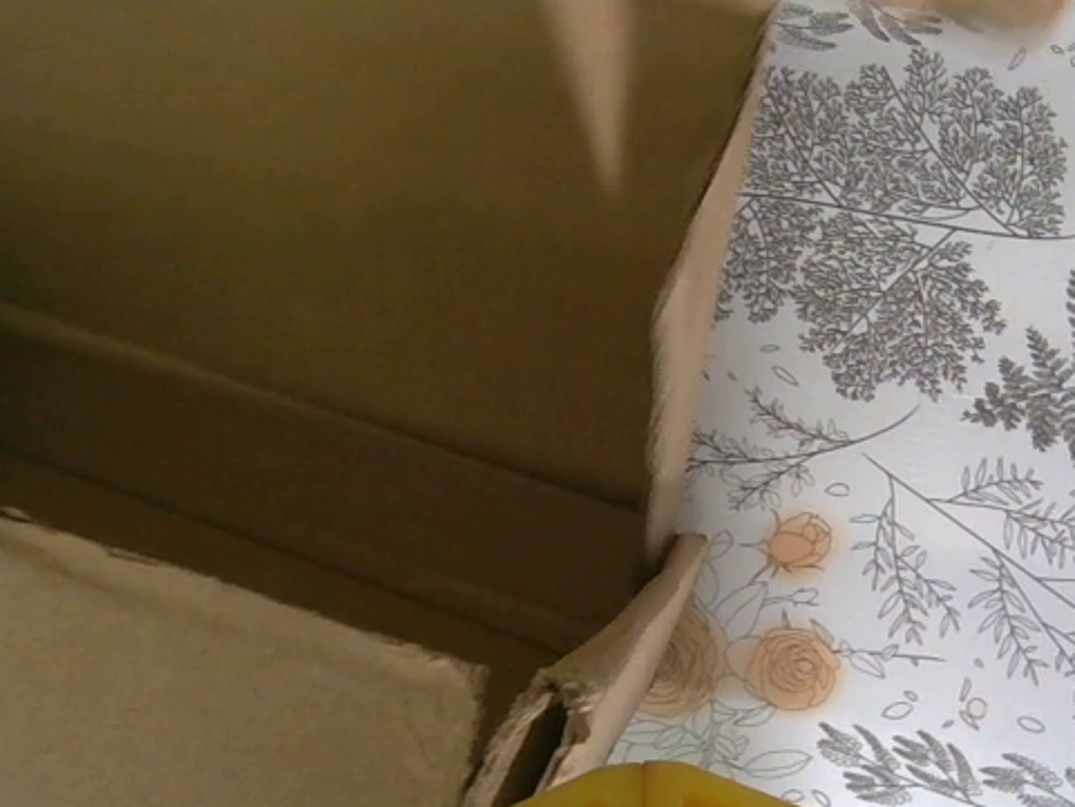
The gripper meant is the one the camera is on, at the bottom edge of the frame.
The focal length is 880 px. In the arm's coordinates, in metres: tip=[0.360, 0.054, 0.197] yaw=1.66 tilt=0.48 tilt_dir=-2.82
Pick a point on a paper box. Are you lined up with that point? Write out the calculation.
Paper box: at (249, 273)
Going straight down, the gripper lands at: (705, 601)
Gap right in the image ≈ -0.130 m
Gap up in the image ≈ 0.100 m
Image right, in the arm's axes = (cos(yaw), sin(yaw)) = (cos(1.66), sin(1.66)) = (-0.089, 0.996)
Image up, in the arm's axes = (-sin(yaw), cos(yaw)) = (-0.996, -0.089)
Move = gap right * image right + gap up * image up = -0.130 * (-0.089, 0.996) + 0.100 * (-0.996, -0.089) = (-0.088, -0.138) m
Target = tip + move = (0.360, 0.054) + (-0.088, -0.138) = (0.272, -0.084) m
Distance to move = sqrt((-0.088)^2 + (-0.138)^2) = 0.164 m
Lined up (within 0.02 m)? 0.164 >= 0.02, so no
